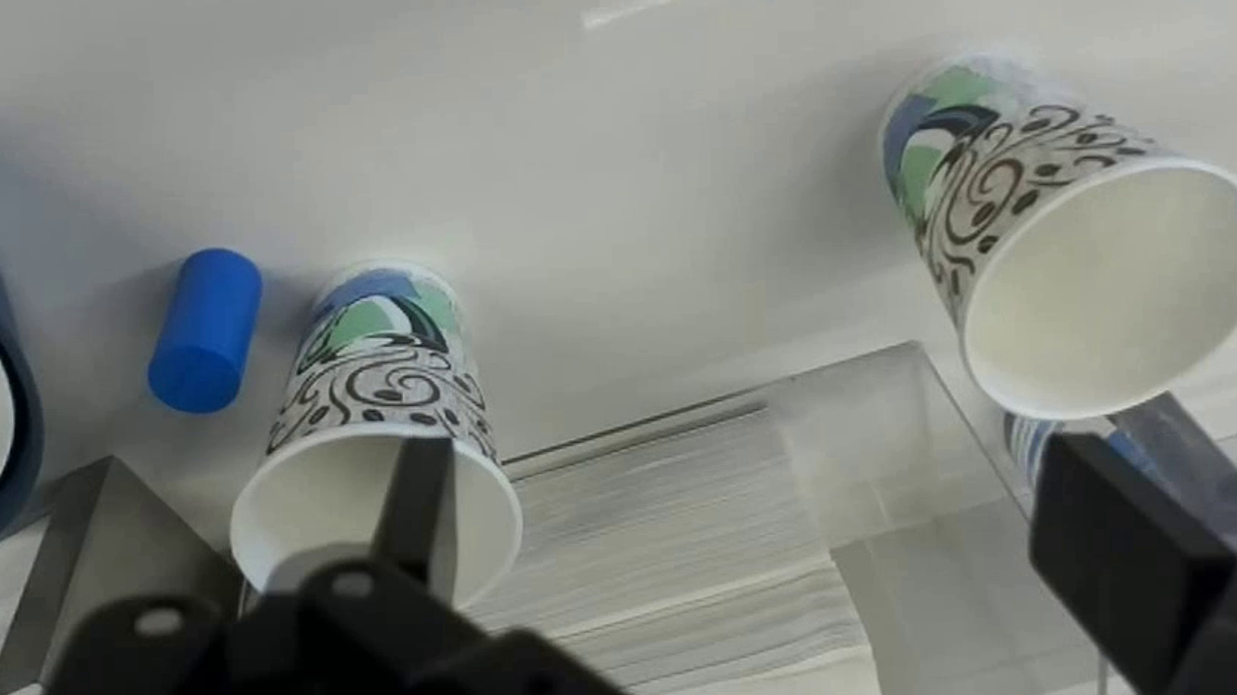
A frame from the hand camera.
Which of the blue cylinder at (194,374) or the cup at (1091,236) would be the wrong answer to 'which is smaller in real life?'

the cup

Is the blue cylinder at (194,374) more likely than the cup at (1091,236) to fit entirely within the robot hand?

yes

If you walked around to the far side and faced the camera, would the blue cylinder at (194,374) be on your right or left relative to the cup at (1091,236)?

right

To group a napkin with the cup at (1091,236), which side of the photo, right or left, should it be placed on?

right

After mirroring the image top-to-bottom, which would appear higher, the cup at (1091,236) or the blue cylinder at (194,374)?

the blue cylinder

